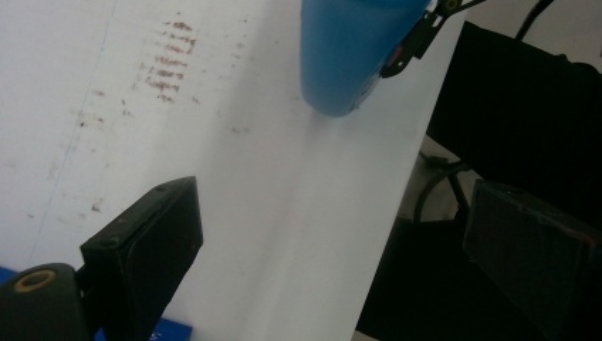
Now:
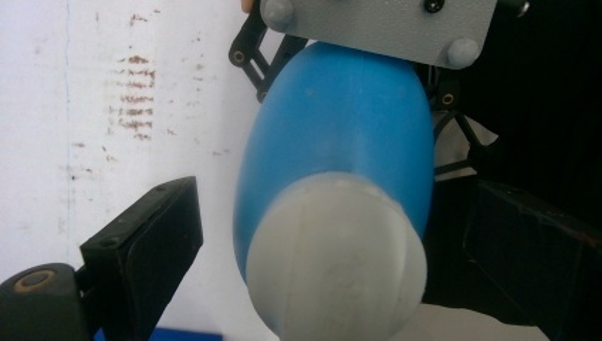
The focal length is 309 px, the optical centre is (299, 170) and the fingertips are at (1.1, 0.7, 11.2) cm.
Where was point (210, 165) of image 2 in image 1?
[226, 141]
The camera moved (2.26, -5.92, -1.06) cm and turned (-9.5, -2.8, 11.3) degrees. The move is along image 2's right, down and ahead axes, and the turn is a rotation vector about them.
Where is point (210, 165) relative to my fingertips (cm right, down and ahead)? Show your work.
Match in image 1: (226, 141)
Lens distortion: small
With the camera's turn undone = (226, 141) rotated by (9.5, 2.8, -11.3) degrees = (231, 103)
Shift in y = 103 - 165 = -62 px
Pixels from centre = 103 - 170 = -67 px
Depth = (focal length * move down - pixels from centre * move ahead) / shift = (309 * (-5.92) - (-67) * (-1.06)) / (-62) = (-1829.28 - 71.02) / (-62) = -1900.3 / (-62) = 30.6 cm
Right of the camera = (x - centre x) * depth / focal length = (210 - 299) * 30.6 / 309 = -8.8 cm
Down from the camera = (y - centre y) * depth / focal length = (165 - 170) * 30.6 / 309 = -0.5 cm
Offset = (right, down, depth) - fingertips = (-8.8, -0.5, 30.6) - (1.1, 0.7, 11.2) = (-9.9, -1.2, 19.4) cm
If I closed now, would that point be between the fingertips? no
